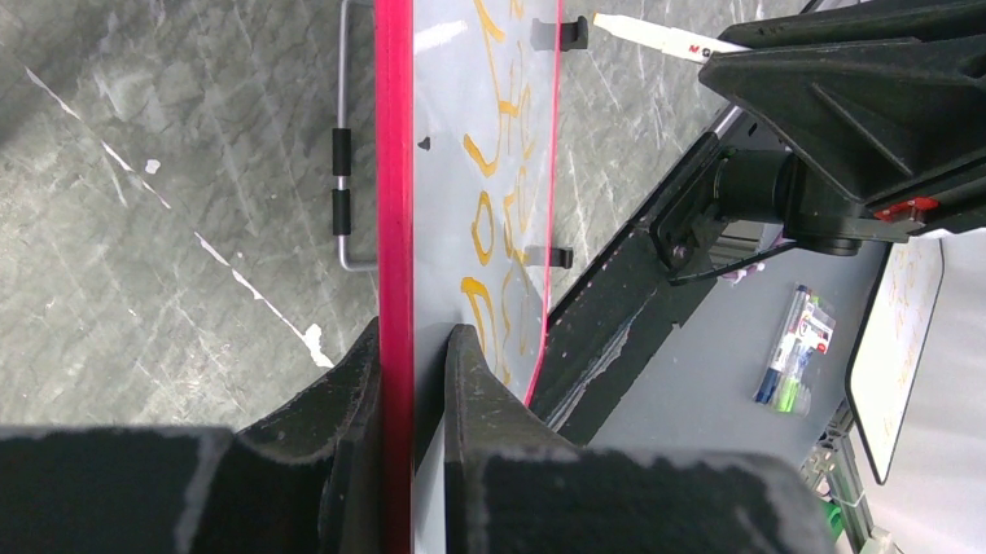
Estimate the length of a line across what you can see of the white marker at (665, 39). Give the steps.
Actual span ≈ 4.8 cm
Edges: (592, 20), (714, 52)
Span in the image = √((714 − 592)² + (52 − 20)²) = 126 px
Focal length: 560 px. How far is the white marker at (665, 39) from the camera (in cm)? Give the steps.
Depth = focal length × actual span ÷ span in the image = 560 × 4.8 ÷ 126 = 21.3 cm
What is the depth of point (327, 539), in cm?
6.0
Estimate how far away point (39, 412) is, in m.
0.264
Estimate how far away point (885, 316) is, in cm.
74.0
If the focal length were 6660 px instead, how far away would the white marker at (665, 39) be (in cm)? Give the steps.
Depth = focal length × actual span ÷ span in the image = 6660 × 4.8 ÷ 126 = 253.7 cm
